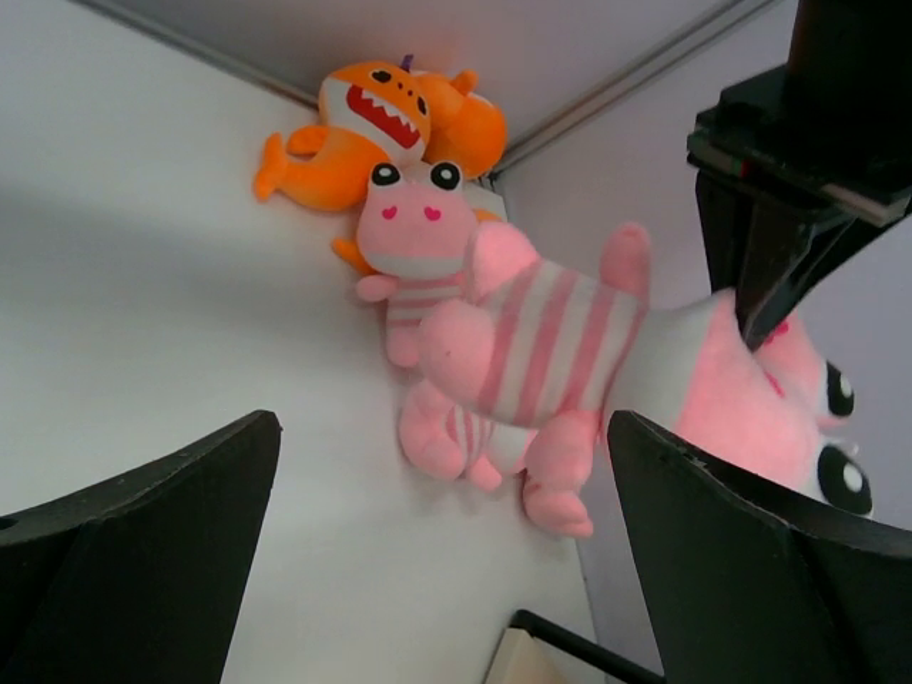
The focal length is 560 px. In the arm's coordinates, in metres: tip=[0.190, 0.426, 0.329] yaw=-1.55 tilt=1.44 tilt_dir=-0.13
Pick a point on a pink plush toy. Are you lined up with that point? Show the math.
Pink plush toy: pixel (549, 348)
Going straight down, the gripper lands at: (65, 545)
Error right in the picture ≈ 0.081 m
Error up in the picture ≈ 0.059 m
Picture right, in the arm's axes = (cos(yaw), sin(yaw)) = (cos(-1.55), sin(-1.55)) = (0.021, -1.000)
Picture up, in the arm's axes = (-sin(yaw), cos(yaw)) = (1.000, 0.021)
Move = error right × picture right + error up × picture up = 0.081 × (0.021, -1.000) + 0.059 × (1.000, 0.021) = (0.061, -0.080) m
Goal = tip + move = (0.190, 0.426) + (0.061, -0.080) = (0.251, 0.346) m
Length of the move = √(0.061² + (-0.080)²) = 0.101 m
Lined up (within 0.02 m)? 0.101 ≥ 0.02, so no
